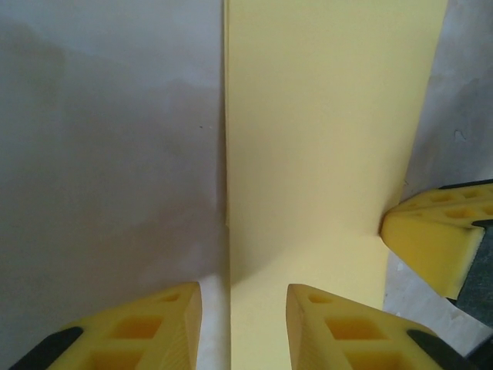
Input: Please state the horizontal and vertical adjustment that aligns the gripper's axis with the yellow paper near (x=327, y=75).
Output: right 2.9cm / up 6.1cm
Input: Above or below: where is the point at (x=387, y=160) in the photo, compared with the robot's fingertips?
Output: above
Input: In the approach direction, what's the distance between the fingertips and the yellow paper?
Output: 4.1cm
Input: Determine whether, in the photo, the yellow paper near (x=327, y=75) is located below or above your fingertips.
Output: above
